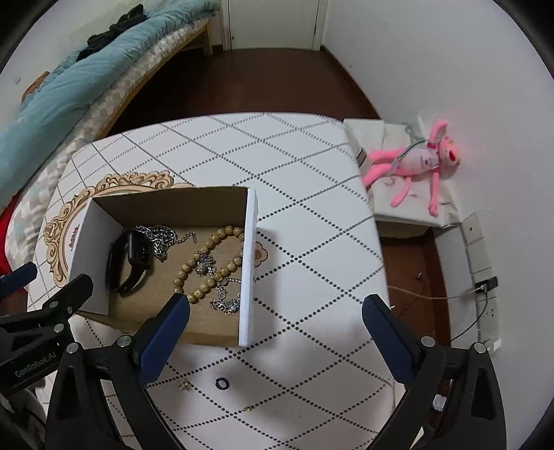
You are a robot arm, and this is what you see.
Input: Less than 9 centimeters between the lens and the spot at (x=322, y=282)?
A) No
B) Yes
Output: A
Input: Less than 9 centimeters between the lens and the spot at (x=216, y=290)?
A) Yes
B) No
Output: B
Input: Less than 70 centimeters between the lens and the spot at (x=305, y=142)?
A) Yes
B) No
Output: A
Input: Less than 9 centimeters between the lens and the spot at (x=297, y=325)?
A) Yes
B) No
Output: B
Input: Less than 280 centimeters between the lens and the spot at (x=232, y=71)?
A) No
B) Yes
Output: B
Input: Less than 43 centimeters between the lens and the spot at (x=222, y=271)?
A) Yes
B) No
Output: A
